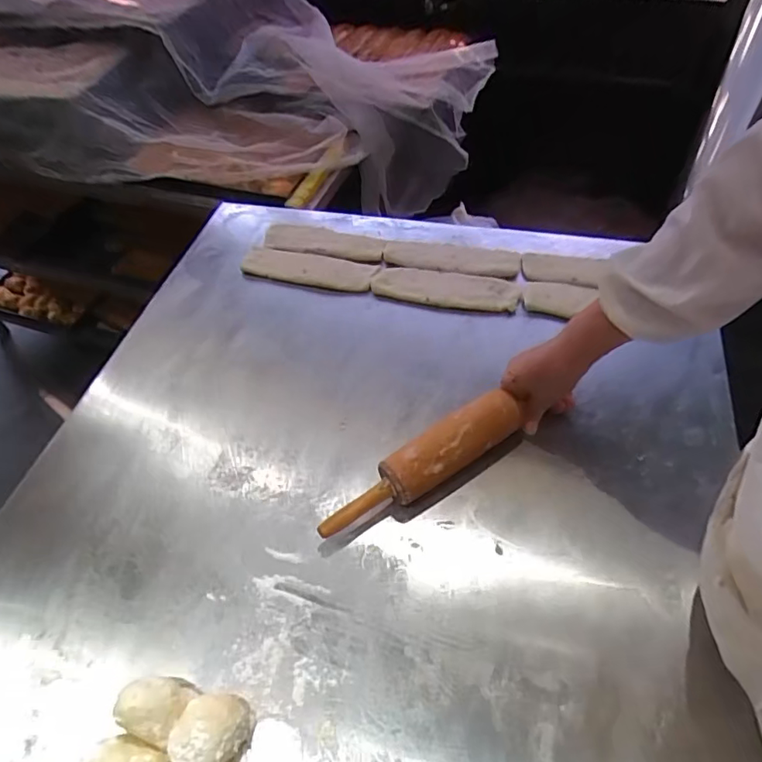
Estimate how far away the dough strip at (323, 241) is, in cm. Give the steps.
Edges: (265, 233), (382, 251)
Actual size ~ 19.2 cm
Size in pixels = sqrt((382 - 265)**2 + (251 - 233)**2) = 118 px
Focal length ~ 530 px
Distance = focal length * actual size / size in pixels = 530 * 19.2 / 118 = 86.2 cm
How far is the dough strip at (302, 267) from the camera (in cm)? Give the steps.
Edges: (244, 259), (371, 280)
Actual size ~ 20.1 cm
Size in pixels = sqrt((371 - 244)**2 + (280 - 259)**2) = 129 px
Distance = focal length * actual size / size in pixels = 530 * 20.1 / 129 = 82.6 cm
